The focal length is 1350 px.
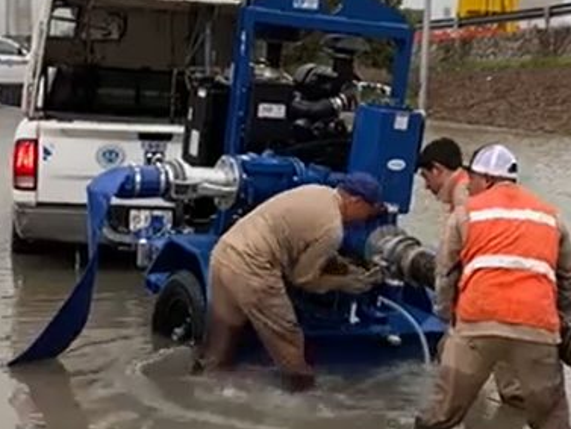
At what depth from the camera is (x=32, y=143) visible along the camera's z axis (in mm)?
9938

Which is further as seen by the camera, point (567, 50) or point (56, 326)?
point (567, 50)

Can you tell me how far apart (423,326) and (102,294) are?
313 cm

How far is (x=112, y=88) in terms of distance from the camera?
39.2ft

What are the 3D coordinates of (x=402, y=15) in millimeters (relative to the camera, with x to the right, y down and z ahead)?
(658, -1119, 7571)

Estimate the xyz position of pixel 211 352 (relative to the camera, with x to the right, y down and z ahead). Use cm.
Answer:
(-38, 71, 701)

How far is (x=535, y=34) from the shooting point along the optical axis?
35658 mm

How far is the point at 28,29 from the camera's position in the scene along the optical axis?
231 ft

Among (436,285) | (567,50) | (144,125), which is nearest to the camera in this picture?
(436,285)

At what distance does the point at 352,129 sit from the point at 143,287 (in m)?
2.68

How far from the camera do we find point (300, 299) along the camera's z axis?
697 centimetres

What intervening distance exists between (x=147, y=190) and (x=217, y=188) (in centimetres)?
67

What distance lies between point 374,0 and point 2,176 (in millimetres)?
10415

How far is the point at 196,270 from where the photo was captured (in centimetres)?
749

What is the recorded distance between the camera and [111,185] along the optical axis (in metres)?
7.99

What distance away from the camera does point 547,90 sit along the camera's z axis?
103ft

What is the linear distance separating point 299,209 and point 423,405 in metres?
1.17

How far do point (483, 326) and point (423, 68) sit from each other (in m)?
17.2

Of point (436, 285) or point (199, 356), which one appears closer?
point (436, 285)

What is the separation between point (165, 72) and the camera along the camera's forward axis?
12.2 m

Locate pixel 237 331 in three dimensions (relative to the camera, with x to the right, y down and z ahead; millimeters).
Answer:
(-244, 588, 6841)

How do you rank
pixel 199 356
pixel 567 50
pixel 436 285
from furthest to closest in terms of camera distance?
pixel 567 50 → pixel 199 356 → pixel 436 285

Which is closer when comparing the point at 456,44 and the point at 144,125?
the point at 144,125
